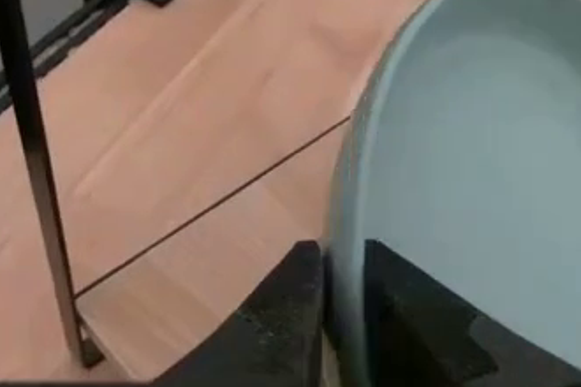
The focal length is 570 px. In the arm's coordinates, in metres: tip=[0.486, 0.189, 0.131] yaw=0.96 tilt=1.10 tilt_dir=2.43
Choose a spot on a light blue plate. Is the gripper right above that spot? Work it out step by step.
Light blue plate: pixel (558, 178)
Spot straight below the gripper: (345, 260)
Gap right in the image ≈ 0.074 m
Gap up in the image ≈ 0.051 m
Image right, in the arm's axes = (cos(yaw), sin(yaw)) = (cos(0.96), sin(0.96)) = (0.574, 0.819)
Image up, in the arm's axes = (-sin(yaw), cos(yaw)) = (-0.819, 0.574)
Move = gap right × image right + gap up × image up = 0.074 × (0.574, 0.819) + 0.051 × (-0.819, 0.574) = (0.001, 0.090) m
New position = tip + move = (0.486, 0.189) + (0.001, 0.090) = (0.487, 0.279) m
Length of the move = √(0.001² + 0.090²) = 0.090 m
Lined up (within 0.02 m)? 0.090 ≥ 0.02, so no
